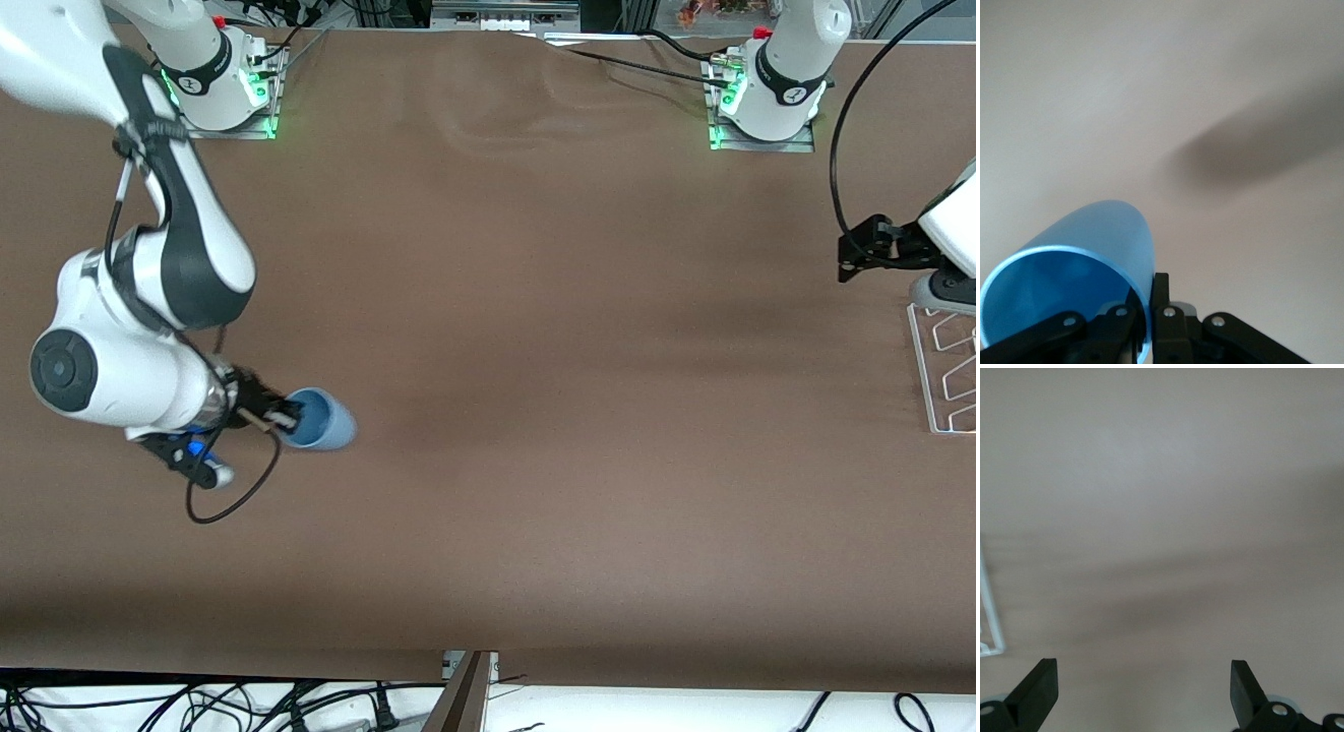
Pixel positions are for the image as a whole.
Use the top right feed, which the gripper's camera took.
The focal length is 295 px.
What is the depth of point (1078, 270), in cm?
19.3
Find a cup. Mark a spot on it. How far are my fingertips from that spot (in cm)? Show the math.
Where the fingertips would meet: at (1153, 289), depth ≈ 16.4 cm
Cup: at (1073, 284), depth ≈ 18.5 cm
Forward = object depth − fingertip depth = 18.5 − 16.4 = 2.1 cm
Right of the fingertips ≈ -5.2 cm
Down from the fingertips ≈ 0.4 cm
Straight-line distance = √(forward² + right² + down²) = √(2.1² + (-5.2)² + 0.4²) = 5.6 cm
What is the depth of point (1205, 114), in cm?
30.6
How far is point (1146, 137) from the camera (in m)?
0.326
